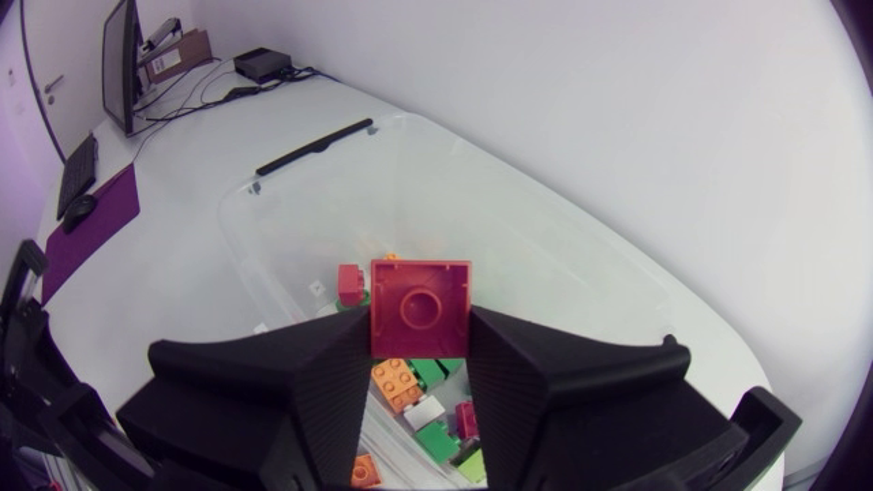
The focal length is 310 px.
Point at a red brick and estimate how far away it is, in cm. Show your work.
Location: (419, 307)
Opposite edges: (420, 259), (420, 358)
Size in the image = 358 - 259 = 99 px
True size ~ 3.3 cm
Distance = focal length * true size / size in the image = 310 * 3.3 / 99 = 10.3 cm
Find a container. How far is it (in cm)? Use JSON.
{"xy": [547, 239], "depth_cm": 21.9}
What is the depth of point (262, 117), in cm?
59.8
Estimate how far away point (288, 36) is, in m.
0.770
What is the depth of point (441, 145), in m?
0.254
